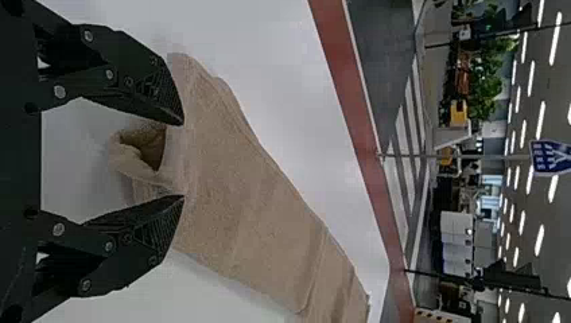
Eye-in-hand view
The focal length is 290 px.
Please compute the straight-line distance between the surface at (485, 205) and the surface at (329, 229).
10.06 meters
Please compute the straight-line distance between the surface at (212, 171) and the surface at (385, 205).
4.12 meters
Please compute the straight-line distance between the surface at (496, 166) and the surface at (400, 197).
5.95 meters
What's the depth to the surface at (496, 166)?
8.79 meters
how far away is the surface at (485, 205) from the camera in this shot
8.65 meters
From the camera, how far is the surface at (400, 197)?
4.89 meters
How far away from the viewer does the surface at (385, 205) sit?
4.10 meters
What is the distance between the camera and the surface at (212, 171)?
0.30 meters
